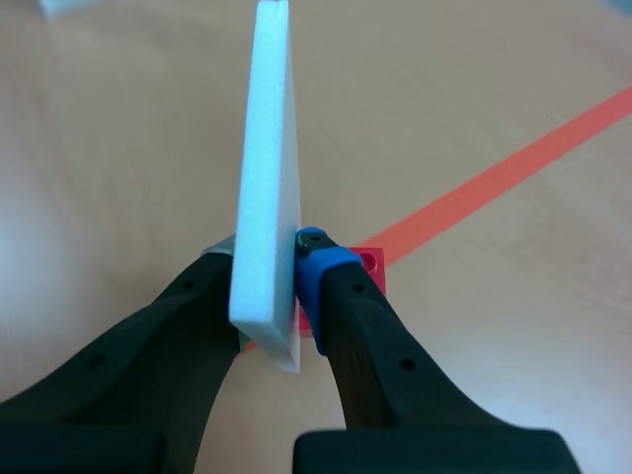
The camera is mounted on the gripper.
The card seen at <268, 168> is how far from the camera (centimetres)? Around 8.4 centimetres
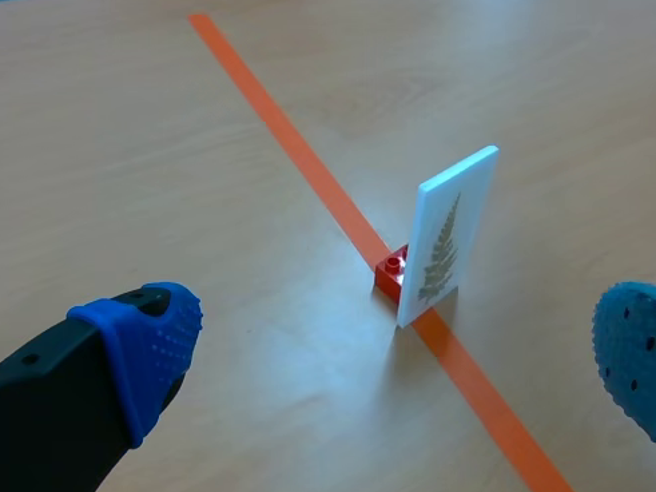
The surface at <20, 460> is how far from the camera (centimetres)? Around 7.0 centimetres
